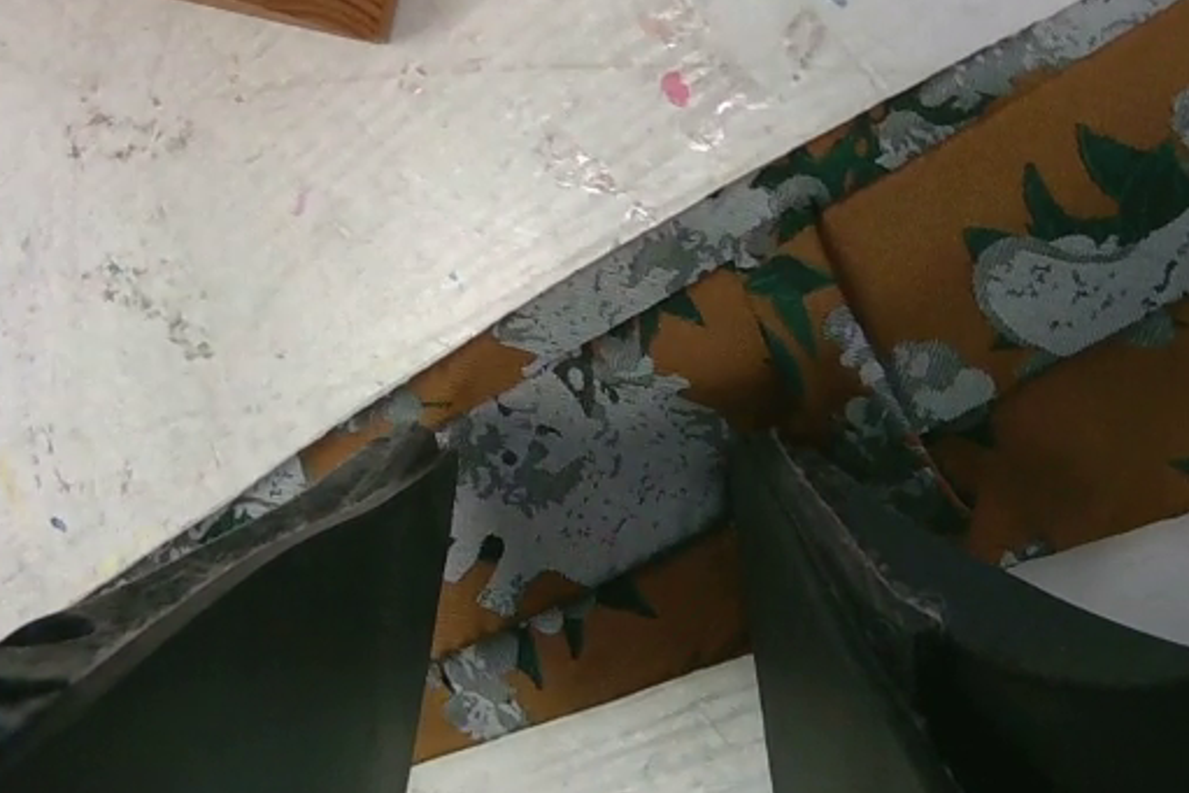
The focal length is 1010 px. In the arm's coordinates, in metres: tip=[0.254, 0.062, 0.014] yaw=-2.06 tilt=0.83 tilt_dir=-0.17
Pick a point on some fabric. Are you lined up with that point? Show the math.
Fabric: at (1180, 261)
Going straight down, the gripper lands at: (612, 428)
Offset right in the picture ≈ 0.078 m
Offset up in the picture ≈ 0.028 m
Picture right, in the arm's axes = (cos(yaw), sin(yaw)) = (cos(-2.06), sin(-2.06)) = (-0.470, -0.883)
Picture up, in the arm's axes = (-sin(yaw), cos(yaw)) = (0.883, -0.470)
Move = offset right × picture right + offset up × picture up = 0.078 × (-0.470, -0.883) + 0.028 × (0.883, -0.470) = (-0.012, -0.082) m
New position = tip + move = (0.254, 0.062) + (-0.012, -0.082) = (0.242, -0.020) m
Distance to move = √((-0.012)² + (-0.082)²) = 0.083 m
Lined up (within 0.02 m)? 0.083 ≥ 0.02, so no
